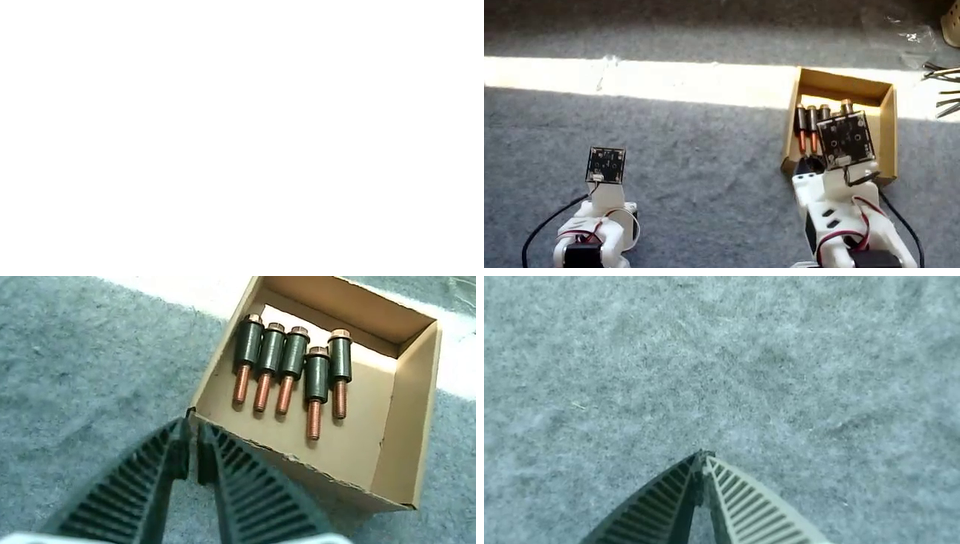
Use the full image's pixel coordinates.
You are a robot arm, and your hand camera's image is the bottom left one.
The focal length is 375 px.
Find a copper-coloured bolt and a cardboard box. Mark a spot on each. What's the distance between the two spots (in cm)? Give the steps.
Copper-coloured bolt: at (261, 393), depth ≈ 28.7 cm
Cardboard box: at (334, 296), depth ≈ 31.9 cm
Offset in the image plane ≈ 10.3 cm
Depth offset = 31.9 − 28.7 = 3.2 cm
Straight-line distance = √(offset in the image plane² + depth offset²) = √(10.3² + 3.2²) = 10.8 cm
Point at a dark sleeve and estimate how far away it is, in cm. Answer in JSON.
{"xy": [269, 350], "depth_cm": 29.6}
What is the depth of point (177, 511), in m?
0.252
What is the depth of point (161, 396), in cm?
28.4
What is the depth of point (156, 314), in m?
0.315
